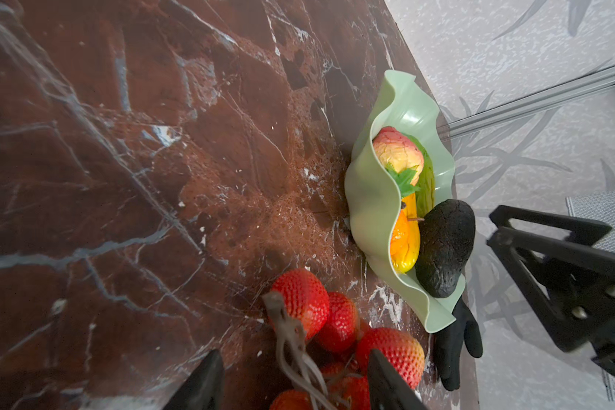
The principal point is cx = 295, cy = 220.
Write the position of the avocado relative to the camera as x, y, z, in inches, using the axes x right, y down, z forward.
5.8, 0.3, 9.4
